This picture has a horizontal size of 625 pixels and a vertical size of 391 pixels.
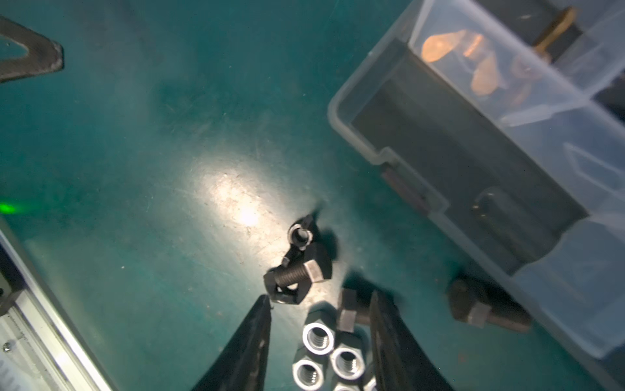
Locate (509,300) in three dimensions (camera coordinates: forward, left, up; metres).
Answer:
(0.139, -0.126, -0.066)

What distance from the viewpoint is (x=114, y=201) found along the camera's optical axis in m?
0.202

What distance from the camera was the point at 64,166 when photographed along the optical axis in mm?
211

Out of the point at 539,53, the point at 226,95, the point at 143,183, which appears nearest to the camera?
the point at 539,53

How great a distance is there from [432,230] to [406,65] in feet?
0.343

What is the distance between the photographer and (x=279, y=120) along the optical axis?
0.165 metres

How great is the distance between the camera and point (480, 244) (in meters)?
0.144

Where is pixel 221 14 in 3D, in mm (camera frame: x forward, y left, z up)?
(168, 69, 125)

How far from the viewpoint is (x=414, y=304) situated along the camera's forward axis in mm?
156

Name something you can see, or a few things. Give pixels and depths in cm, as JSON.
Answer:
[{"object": "short black hex-headed screws", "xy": [297, 274], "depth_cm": 15.5}, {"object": "lone black screw", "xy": [474, 311], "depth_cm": 12.8}]

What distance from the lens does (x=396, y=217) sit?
0.504 ft

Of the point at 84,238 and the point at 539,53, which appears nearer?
the point at 539,53

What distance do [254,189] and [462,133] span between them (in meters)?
0.150

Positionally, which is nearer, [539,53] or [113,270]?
[539,53]

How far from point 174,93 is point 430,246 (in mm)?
226

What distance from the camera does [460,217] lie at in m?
0.145

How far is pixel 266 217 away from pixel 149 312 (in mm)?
148

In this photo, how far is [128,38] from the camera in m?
0.186
